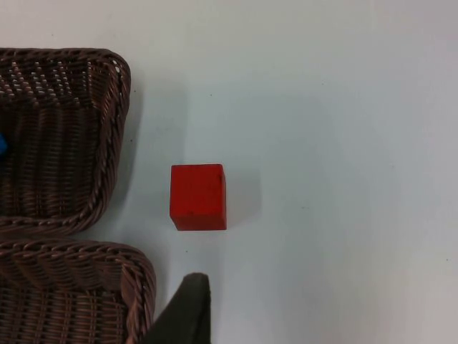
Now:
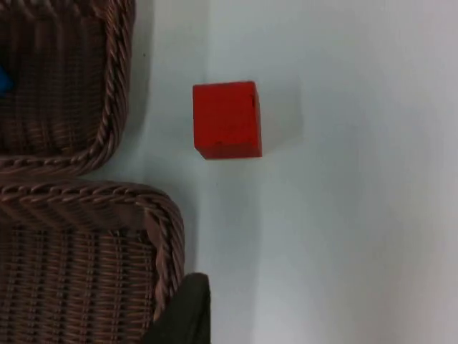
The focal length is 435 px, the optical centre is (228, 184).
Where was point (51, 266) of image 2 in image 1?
[30, 323]
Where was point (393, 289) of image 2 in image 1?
out of view
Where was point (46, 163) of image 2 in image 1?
[40, 224]
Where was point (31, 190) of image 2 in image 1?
[24, 247]
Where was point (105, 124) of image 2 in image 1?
[96, 193]
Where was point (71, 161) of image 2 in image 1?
[63, 223]
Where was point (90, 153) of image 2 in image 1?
[80, 216]
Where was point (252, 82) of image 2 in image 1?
[221, 165]
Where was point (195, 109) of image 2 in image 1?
[173, 184]
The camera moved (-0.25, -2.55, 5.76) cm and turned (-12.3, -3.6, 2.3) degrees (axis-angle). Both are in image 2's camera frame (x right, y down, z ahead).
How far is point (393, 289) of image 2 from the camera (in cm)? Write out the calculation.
Same point in image 1: out of view, so can't triangulate
Depth by eye ~ 33.0 cm
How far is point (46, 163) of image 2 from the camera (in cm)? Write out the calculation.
Same point in image 1: (40, 224)
Lens distortion: small
With the camera's turn undone = (40, 224) rotated by (12.3, 3.6, -2.3) degrees = (71, 137)
Disparity in y = 137 - 163 = -26 px
Pixels from centre = 137 - 184 = -47 px
Depth = (focal length * move down - pixels from centre * move ahead) / disparity = (435 * (-2.55) - (-47) * 5.76) / (-26) = (-1109.25 - (-270.72)) / (-26) = -838.53 / (-26) = 32.3 cm
